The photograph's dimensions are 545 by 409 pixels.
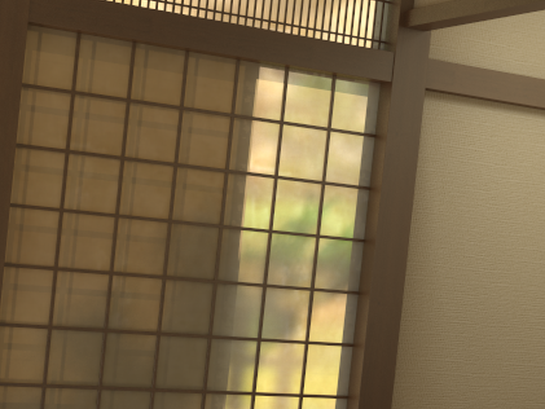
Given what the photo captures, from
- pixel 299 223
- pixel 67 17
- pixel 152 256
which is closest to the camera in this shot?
pixel 67 17

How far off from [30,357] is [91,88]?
1.17 m

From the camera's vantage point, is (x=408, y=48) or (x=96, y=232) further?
(x=408, y=48)

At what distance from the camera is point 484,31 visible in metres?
5.86

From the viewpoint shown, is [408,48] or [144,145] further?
[408,48]

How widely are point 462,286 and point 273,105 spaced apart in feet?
4.52

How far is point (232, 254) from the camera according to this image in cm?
521

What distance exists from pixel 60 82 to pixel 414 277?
6.62 feet

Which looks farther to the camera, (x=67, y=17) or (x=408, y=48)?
(x=408, y=48)

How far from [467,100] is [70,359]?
237 cm

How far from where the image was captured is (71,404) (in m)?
4.83

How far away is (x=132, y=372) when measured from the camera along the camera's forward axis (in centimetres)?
498

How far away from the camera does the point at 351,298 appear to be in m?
5.54

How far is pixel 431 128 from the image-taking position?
5715mm

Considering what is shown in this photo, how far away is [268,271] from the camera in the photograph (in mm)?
5303

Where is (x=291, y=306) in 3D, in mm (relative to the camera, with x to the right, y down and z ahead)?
(87, 472, 5374)

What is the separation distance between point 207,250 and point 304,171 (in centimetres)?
61

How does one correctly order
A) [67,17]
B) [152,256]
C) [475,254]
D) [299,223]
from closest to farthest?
[67,17] < [152,256] < [299,223] < [475,254]

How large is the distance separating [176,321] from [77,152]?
2.91 ft

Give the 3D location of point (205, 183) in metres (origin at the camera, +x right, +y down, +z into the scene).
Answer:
(-0.30, -0.10, 5.13)

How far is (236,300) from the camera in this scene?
17.1 feet

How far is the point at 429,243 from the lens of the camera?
573cm

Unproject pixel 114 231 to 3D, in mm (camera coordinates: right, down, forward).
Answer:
(-679, 114, 4909)
